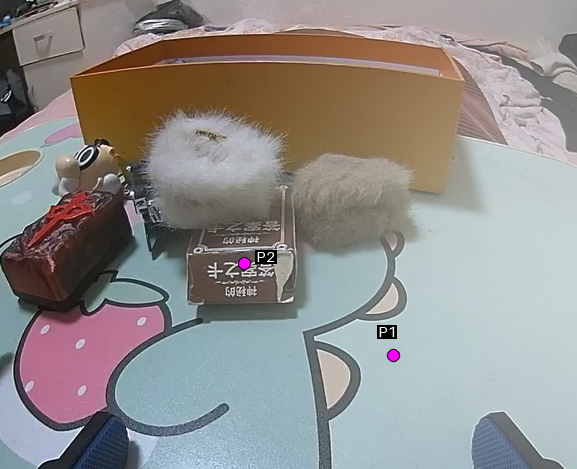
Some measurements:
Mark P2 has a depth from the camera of 14 cm.
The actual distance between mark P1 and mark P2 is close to 6 cm.
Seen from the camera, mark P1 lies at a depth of 13 cm.
